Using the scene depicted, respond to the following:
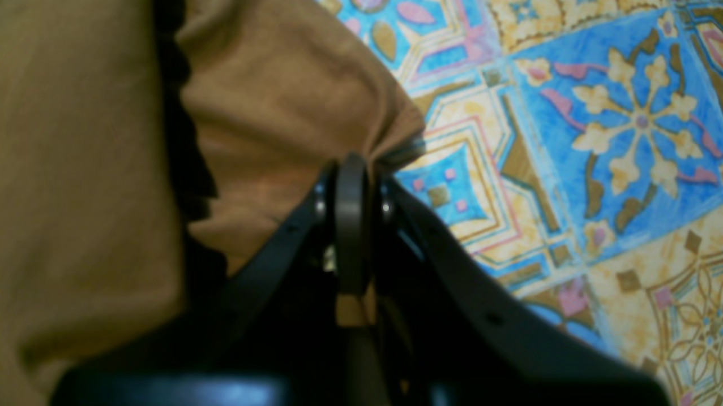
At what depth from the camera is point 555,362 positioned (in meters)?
0.047

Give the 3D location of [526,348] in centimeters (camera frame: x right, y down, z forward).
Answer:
(2.6, 2.3, 4.9)

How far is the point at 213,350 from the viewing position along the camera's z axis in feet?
0.156

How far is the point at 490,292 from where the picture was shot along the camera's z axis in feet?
0.205

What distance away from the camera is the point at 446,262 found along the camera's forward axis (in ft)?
0.232

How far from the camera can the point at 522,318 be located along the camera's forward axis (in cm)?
5.6

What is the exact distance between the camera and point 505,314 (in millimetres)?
57

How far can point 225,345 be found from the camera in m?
0.049

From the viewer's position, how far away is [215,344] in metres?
0.049

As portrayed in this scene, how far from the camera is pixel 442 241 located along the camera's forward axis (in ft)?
0.256
